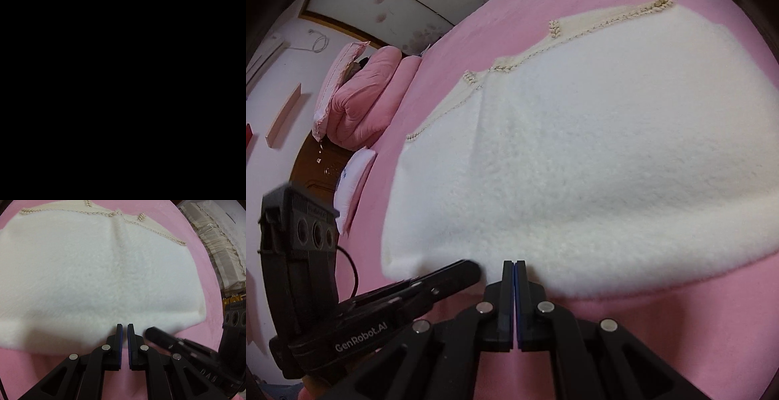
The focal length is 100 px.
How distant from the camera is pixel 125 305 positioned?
149 mm

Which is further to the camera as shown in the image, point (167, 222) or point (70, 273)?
point (167, 222)

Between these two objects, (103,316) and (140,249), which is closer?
(103,316)

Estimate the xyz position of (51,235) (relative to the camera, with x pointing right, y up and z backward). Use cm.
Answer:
(-12.6, 11.3, -12.7)

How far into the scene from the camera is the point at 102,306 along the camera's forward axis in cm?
13.6

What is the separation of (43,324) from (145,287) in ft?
0.539

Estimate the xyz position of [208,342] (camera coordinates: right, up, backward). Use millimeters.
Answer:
(353, -174, -304)

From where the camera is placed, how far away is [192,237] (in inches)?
21.36

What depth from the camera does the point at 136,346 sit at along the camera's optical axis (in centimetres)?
8.4

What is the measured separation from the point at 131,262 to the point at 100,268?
58 millimetres

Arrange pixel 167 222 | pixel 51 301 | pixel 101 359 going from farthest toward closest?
pixel 167 222 → pixel 51 301 → pixel 101 359

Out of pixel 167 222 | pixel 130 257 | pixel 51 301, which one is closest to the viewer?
pixel 51 301

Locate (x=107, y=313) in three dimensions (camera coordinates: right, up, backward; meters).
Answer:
(-0.021, -0.017, -0.136)

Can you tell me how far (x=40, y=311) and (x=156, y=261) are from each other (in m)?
0.230

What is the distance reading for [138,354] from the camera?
75 mm

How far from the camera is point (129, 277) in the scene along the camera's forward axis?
0.165m

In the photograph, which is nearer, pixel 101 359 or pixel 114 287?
pixel 101 359

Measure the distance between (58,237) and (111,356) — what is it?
0.625ft

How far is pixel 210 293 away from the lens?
0.418 meters

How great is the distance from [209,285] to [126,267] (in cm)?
55.1

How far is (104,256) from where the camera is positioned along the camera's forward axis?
0.502 ft

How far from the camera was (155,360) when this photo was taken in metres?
0.063

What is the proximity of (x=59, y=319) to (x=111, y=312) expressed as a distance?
6.9 cm
